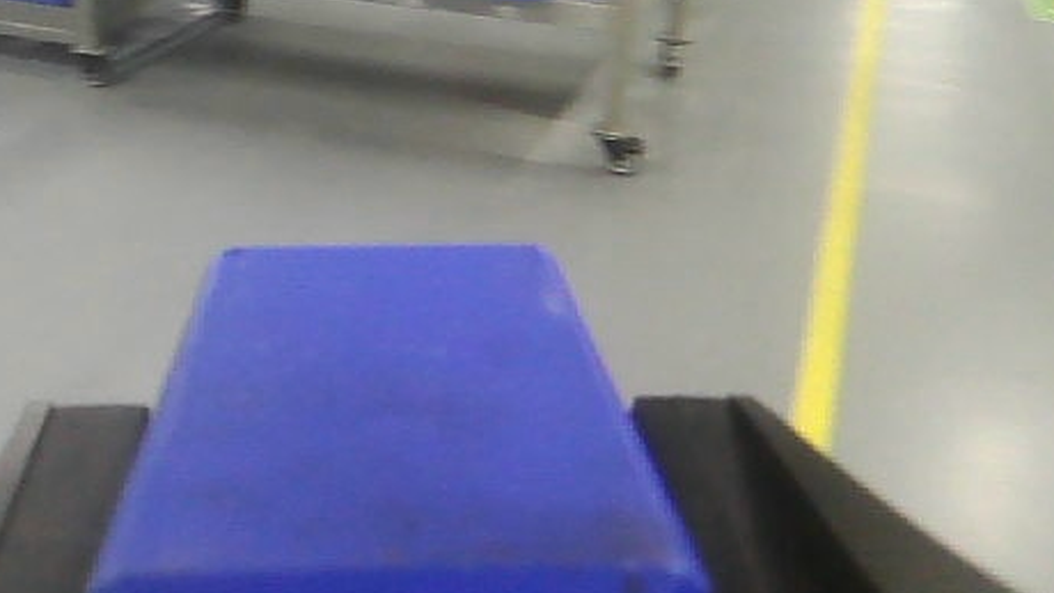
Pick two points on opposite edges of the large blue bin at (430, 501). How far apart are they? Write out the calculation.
Physical size ≈ 4.5 cm
Edge pixels: (122, 501), (667, 501)
Apparent size = 667 - 122 = 545 px
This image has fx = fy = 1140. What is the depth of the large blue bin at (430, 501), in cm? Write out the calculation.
Depth = focal length × physical size / apparent size = 1140 × 4.5 / 545 = 9.4 cm
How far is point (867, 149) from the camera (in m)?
2.607
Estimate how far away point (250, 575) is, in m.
0.085
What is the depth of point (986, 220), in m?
2.302
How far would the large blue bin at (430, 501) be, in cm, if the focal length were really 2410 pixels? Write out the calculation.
Depth = focal length × physical size / apparent size = 2410 × 4.5 / 545 = 19.9 cm
